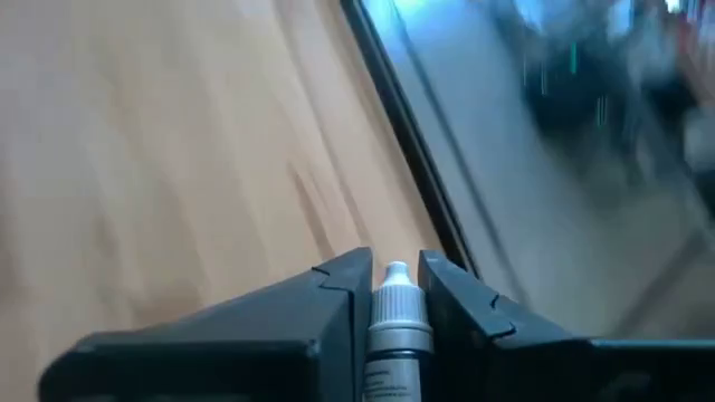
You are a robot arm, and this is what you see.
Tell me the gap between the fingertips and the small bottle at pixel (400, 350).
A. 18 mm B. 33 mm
B

